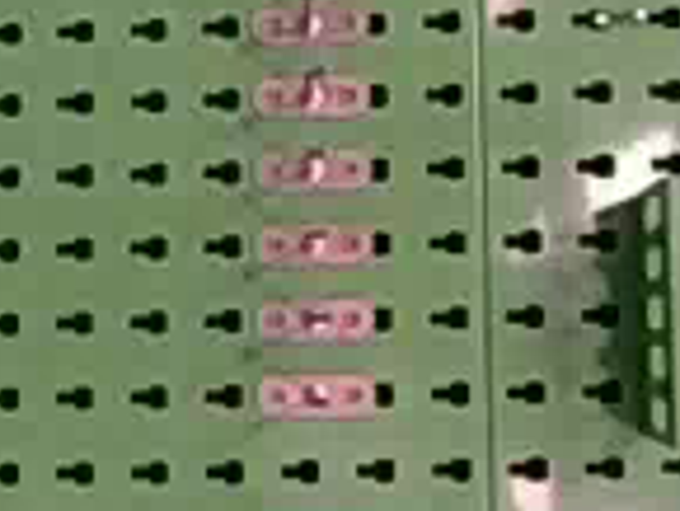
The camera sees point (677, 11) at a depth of 70.1 cm.
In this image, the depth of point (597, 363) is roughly 67.6 cm.
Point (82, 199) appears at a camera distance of 67.9 cm.
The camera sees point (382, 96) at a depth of 70.7 cm.
